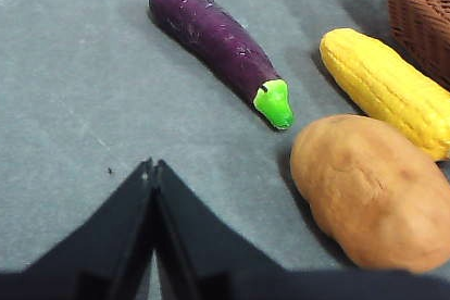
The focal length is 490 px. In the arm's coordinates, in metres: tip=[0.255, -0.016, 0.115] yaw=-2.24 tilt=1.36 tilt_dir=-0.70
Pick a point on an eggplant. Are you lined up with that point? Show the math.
Eggplant: at (217, 47)
Going straight down, the gripper lands: below the picture
Error right in the picture ≈ 0.056 m
Error up in the picture ≈ 0.213 m
Picture right, in the arm's axes = (cos(yaw), sin(yaw)) = (cos(-2.24), sin(-2.24)) = (-0.620, -0.784)
Picture up, in the arm's axes = (-sin(yaw), cos(yaw)) = (0.784, -0.620)
Move = error right × picture right + error up × picture up = 0.056 × (-0.620, -0.784) + 0.213 × (0.784, -0.620) = (0.132, -0.176) m
New position = tip + move = (0.255, -0.016) + (0.132, -0.176) = (0.387, -0.192) m
Length of the move = √(0.132² + (-0.176)²) = 0.220 m
Lined up (within 0.02 m)? 0.220 ≥ 0.02, so no
